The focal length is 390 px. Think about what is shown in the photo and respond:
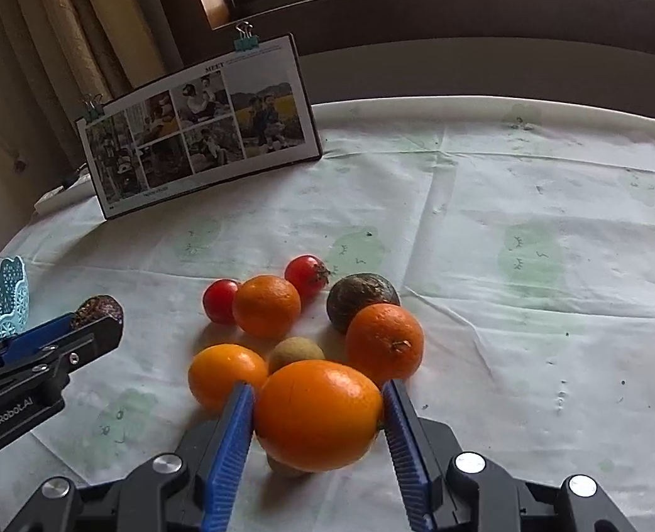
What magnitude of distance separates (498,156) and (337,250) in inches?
7.33

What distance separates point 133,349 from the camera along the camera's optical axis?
9.87 inches

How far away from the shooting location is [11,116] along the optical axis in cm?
70.2

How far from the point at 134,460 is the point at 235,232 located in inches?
8.17

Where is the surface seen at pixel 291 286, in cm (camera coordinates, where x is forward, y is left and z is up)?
(22.6, 2.1, -1.2)

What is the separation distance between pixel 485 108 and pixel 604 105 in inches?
14.67

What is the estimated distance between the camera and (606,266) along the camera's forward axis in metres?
0.204

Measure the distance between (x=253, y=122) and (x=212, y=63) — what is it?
8.5 centimetres

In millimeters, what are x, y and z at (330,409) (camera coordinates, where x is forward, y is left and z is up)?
(103, -1, -40)

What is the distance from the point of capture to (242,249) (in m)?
0.307

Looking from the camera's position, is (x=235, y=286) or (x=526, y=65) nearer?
(x=235, y=286)

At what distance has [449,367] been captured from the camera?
0.606ft

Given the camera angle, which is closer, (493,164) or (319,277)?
(319,277)

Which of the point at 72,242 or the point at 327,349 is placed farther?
the point at 72,242

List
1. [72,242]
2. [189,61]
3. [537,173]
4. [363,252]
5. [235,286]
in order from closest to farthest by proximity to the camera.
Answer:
1. [235,286]
2. [363,252]
3. [537,173]
4. [72,242]
5. [189,61]

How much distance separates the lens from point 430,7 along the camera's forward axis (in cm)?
56.6

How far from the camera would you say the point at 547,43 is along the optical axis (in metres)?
0.517

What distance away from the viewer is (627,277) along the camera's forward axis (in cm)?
19.2

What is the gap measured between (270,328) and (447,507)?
16.5 cm

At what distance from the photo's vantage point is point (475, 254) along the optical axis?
0.241 metres

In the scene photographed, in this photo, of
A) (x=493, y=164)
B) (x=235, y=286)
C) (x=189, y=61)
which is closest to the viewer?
(x=235, y=286)

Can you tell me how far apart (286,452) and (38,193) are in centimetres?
108.2

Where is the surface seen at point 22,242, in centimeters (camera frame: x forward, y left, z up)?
(52.1, 53.1, 5.3)
